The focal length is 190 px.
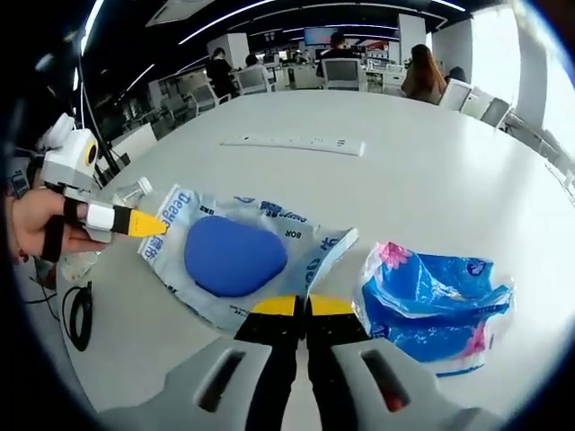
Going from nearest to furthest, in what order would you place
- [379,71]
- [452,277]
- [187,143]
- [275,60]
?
[452,277], [187,143], [379,71], [275,60]

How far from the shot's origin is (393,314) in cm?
9.4

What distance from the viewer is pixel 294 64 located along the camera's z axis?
382.8 centimetres

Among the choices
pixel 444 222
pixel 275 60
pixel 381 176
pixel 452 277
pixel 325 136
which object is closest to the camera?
pixel 452 277

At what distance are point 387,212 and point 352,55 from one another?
7.795ft

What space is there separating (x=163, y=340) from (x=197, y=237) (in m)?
0.12

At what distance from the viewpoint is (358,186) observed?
22.6 cm

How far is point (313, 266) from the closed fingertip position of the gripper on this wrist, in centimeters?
1.5

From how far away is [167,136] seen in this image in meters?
0.60

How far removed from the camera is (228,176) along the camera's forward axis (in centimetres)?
27.7

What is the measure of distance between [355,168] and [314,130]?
0.16m

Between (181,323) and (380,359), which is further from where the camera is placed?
(181,323)

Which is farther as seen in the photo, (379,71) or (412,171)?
(379,71)

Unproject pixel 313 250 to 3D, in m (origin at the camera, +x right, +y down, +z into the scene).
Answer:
(0.012, 0.033, 0.149)

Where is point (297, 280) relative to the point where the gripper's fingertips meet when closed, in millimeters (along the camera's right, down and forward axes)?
(-11, -2, 6)

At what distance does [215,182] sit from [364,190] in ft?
0.71

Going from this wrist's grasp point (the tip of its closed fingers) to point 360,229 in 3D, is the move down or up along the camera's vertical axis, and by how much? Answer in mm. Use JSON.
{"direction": "up", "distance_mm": 35}

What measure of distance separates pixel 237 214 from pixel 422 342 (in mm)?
205

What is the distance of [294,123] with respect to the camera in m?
0.41

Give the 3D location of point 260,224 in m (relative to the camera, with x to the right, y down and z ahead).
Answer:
(-0.036, 0.016, 0.183)

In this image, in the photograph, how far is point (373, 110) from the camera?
456 mm

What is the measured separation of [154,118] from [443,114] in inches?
222.81

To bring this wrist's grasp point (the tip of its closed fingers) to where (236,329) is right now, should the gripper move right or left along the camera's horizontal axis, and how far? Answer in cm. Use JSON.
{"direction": "left", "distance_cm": 5.7}

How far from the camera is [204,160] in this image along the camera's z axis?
33.7 centimetres

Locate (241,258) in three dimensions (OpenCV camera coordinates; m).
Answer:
(-0.050, 0.044, 0.159)

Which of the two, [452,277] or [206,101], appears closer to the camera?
[452,277]

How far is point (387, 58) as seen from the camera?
131.50 inches
